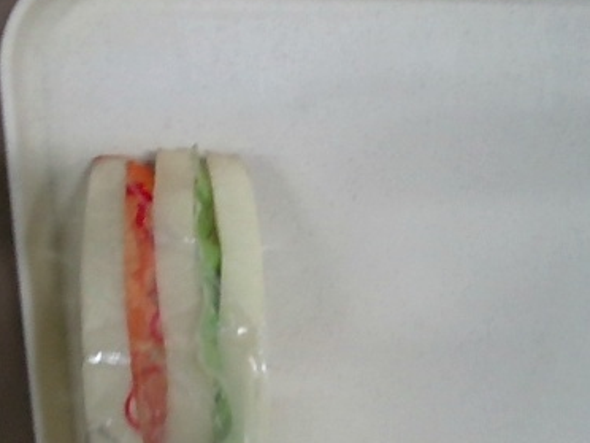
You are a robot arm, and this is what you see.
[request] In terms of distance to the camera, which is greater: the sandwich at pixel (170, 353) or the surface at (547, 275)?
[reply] surface at (547, 275)
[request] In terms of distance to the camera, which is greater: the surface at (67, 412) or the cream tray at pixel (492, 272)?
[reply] cream tray at pixel (492, 272)
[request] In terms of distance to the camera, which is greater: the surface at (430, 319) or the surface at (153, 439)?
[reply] surface at (430, 319)
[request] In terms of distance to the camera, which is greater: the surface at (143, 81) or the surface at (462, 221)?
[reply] surface at (462, 221)
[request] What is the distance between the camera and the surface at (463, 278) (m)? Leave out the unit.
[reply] 0.234
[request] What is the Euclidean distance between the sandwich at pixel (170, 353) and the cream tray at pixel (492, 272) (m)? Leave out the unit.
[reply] 0.143
